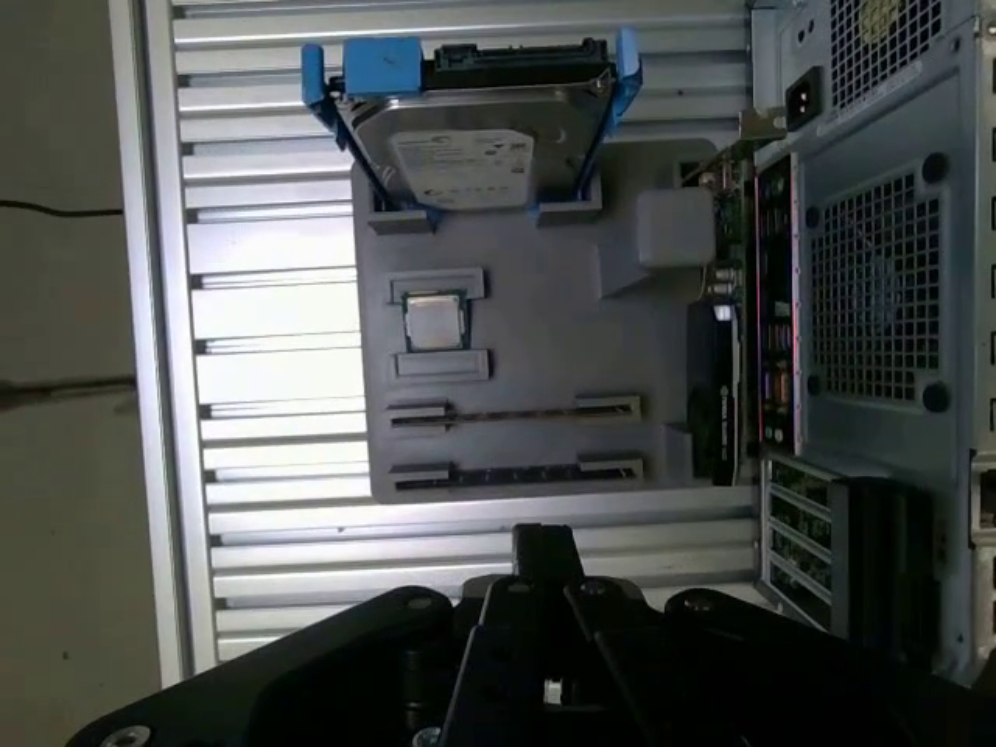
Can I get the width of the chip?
3 cm
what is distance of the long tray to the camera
36 cm
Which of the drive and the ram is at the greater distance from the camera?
the ram
